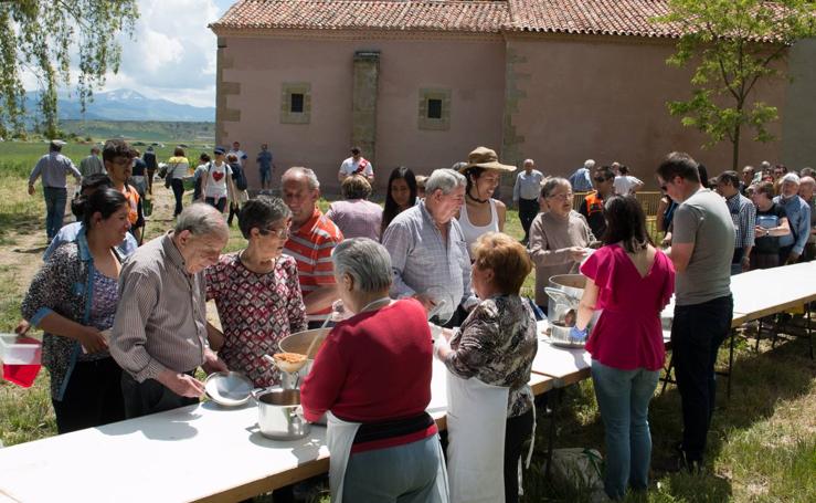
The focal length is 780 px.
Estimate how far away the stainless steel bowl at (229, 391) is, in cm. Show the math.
Edges: (204, 388), (253, 388)
True size ≈ 20.5 cm
Size in the image = 253 − 204 = 49 px
Distance from the camera = focal length × true size / size in the image = 780 × 20.5 / 49 = 326.3 cm
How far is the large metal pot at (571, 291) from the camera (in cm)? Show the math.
Edges: (562, 274), (562, 320)
True size ≈ 27.7 cm
Size in the image = 320 − 274 = 46 px
Distance from the camera = focal length × true size / size in the image = 780 × 27.7 / 46 = 469.7 cm
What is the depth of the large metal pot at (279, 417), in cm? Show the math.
Edges: (257, 424), (309, 424)
True size ≈ 19.4 cm
Size in the image = 309 − 257 = 52 px
Distance from the camera = focal length × true size / size in the image = 780 × 19.4 / 52 = 291.0 cm
